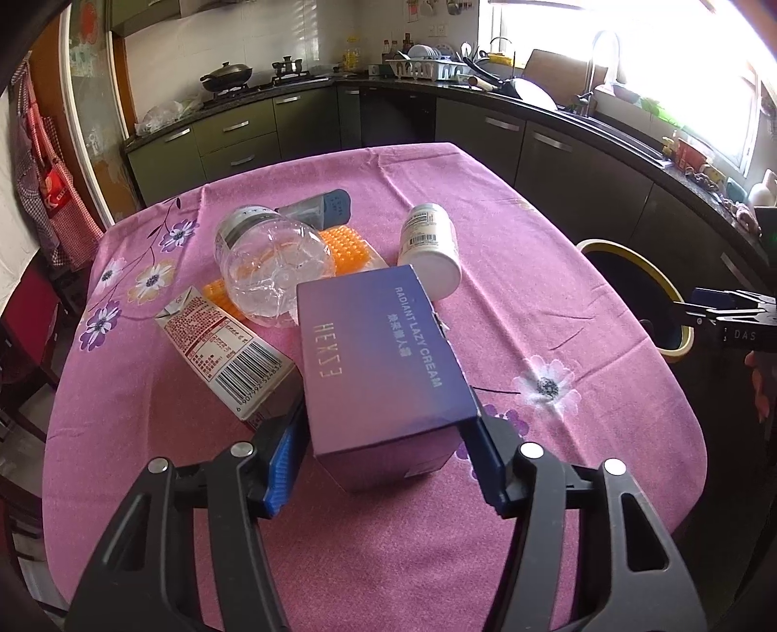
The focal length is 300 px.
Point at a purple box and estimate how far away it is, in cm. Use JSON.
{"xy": [387, 391], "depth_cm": 9.3}
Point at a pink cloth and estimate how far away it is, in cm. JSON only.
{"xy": [411, 556], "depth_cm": 11.5}
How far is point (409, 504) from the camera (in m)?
0.135
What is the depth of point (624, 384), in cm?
17.2
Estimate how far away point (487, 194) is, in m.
0.356
